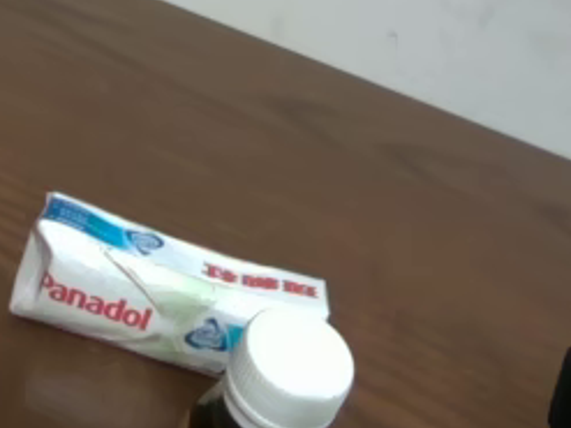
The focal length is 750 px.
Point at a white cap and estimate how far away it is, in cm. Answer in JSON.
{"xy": [290, 375], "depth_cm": 18.3}
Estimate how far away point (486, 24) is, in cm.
57.9
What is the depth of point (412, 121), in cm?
58.6
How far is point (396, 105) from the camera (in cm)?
60.1
